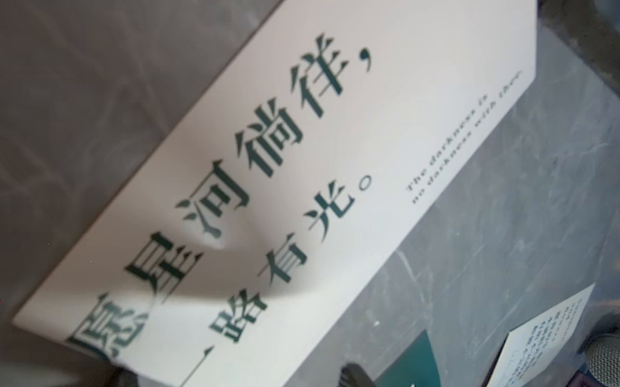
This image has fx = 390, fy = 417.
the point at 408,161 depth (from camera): 125 mm
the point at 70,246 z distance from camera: 67 mm
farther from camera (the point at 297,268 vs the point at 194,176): the point at 297,268
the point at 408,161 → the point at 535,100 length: 68 mm
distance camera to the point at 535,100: 160 mm
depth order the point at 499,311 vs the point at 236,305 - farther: the point at 499,311
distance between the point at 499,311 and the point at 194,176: 226 mm
